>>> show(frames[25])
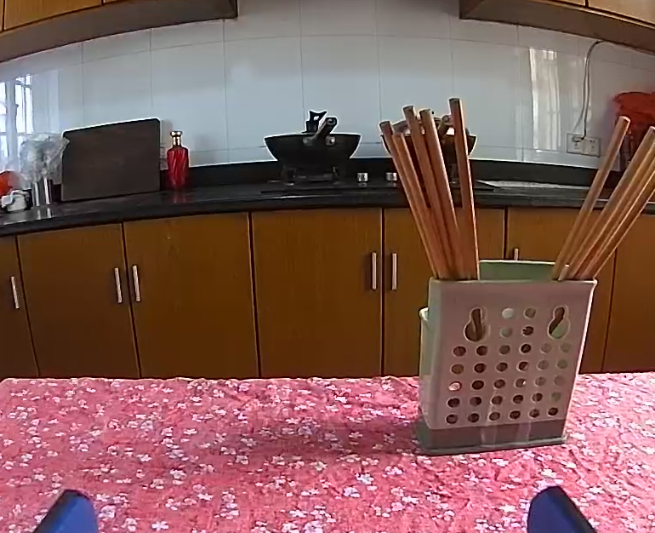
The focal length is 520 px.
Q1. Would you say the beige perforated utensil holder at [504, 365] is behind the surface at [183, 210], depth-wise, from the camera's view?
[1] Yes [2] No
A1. [2] No

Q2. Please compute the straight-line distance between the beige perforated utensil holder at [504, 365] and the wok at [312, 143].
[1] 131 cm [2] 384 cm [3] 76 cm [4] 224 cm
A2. [1] 131 cm

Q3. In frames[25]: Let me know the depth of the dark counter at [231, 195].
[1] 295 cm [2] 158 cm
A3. [2] 158 cm

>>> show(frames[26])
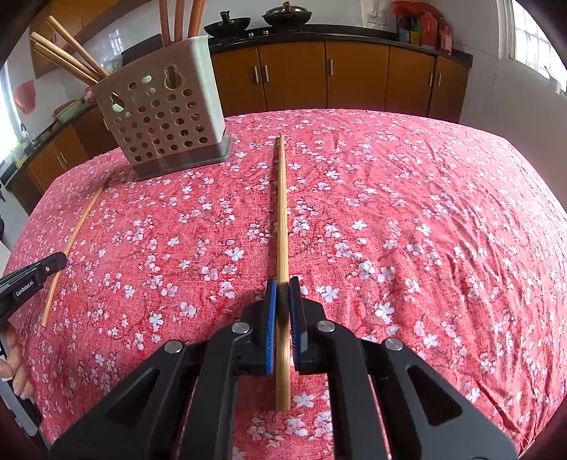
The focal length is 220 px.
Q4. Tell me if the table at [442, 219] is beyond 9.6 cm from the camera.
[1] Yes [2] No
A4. [1] Yes

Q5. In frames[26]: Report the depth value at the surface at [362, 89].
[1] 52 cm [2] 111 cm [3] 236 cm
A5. [2] 111 cm

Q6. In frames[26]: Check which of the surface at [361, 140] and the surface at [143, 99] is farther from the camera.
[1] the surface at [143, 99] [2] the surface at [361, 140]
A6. [2] the surface at [361, 140]

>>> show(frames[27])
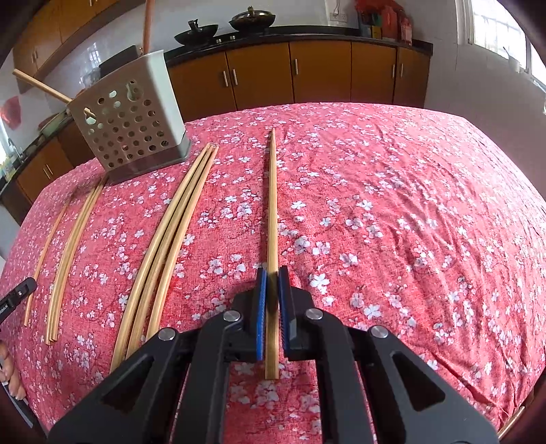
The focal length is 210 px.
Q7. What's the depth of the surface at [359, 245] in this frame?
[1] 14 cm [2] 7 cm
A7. [1] 14 cm

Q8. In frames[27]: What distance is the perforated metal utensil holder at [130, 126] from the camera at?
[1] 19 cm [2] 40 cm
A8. [1] 19 cm

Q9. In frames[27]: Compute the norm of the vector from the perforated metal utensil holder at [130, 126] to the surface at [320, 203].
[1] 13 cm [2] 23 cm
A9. [2] 23 cm

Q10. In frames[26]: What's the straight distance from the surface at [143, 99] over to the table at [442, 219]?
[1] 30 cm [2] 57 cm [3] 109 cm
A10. [1] 30 cm

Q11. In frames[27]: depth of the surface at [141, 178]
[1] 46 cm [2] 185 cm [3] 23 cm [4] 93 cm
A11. [3] 23 cm

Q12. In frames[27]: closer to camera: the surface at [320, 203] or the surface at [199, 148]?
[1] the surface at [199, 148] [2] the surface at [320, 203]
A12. [2] the surface at [320, 203]

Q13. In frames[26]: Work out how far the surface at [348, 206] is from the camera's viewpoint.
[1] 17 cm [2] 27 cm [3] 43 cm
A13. [1] 17 cm

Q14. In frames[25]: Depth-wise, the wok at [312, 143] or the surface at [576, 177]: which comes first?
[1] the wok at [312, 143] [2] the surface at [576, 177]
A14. [1] the wok at [312, 143]

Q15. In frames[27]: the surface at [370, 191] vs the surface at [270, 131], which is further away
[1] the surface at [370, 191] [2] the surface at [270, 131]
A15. [2] the surface at [270, 131]

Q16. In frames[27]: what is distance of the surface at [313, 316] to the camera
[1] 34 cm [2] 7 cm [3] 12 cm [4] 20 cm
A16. [2] 7 cm

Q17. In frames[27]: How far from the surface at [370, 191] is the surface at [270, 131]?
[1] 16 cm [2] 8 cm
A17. [1] 16 cm

